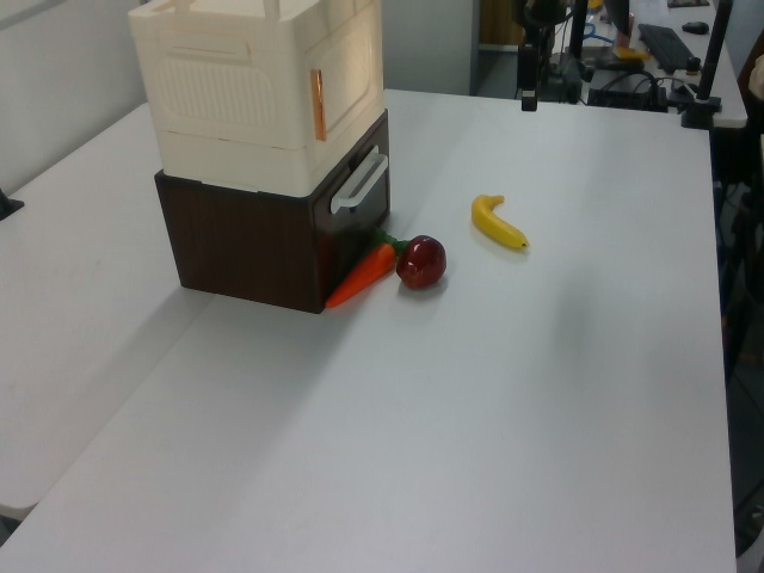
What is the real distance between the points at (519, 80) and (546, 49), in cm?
5.9
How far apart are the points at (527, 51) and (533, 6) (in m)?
0.06
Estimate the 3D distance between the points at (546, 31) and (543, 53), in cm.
3.4
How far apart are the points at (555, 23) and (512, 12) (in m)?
0.06
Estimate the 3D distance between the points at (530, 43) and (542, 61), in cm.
3.8
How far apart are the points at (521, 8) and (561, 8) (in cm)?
5.3
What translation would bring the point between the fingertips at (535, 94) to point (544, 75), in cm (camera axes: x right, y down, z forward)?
1.9, -3.4, 2.0
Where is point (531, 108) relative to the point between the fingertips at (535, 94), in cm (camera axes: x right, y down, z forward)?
-1.4, 3.0, -4.3
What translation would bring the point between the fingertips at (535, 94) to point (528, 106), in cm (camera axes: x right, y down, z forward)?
-1.9, 2.8, -4.3
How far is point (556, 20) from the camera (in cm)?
97.1
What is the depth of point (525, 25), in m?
0.98
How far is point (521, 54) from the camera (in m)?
0.97
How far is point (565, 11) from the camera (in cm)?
97.6
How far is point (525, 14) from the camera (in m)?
0.97
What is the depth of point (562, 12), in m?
0.97
